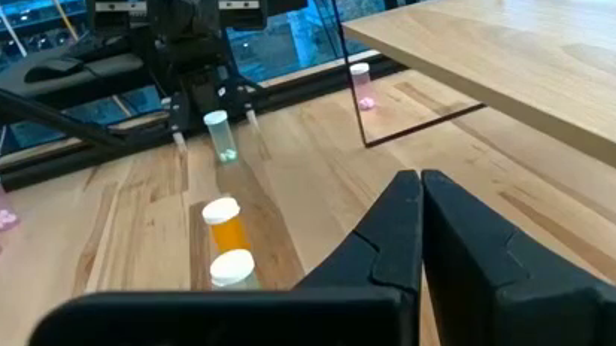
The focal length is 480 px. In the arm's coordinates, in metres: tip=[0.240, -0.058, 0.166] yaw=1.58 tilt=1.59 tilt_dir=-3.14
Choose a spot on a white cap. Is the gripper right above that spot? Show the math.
White cap: pixel (231, 267)
Spot straight below the gripper: below the picture
Offset right in the picture ≈ -0.126 m
Offset up in the picture ≈ 0.151 m
Picture right, in the arm's axes = (cos(yaw), sin(yaw)) = (cos(1.58), sin(1.58)) = (-0.009, 1.000)
Picture up, in the arm's axes = (-sin(yaw), cos(yaw)) = (-1.000, -0.009)
Move = offset right × picture right + offset up × picture up = -0.126 × (-0.009, 1.000) + 0.151 × (-1.000, -0.009) = (-0.150, -0.127) m
Goal = tip + move = (0.240, -0.058) + (-0.150, -0.127) = (0.090, -0.185) m
Distance to move = √((-0.150)² + (-0.127)²) = 0.197 m
Lined up (within 0.02 m)? 0.197 ≥ 0.02, so no
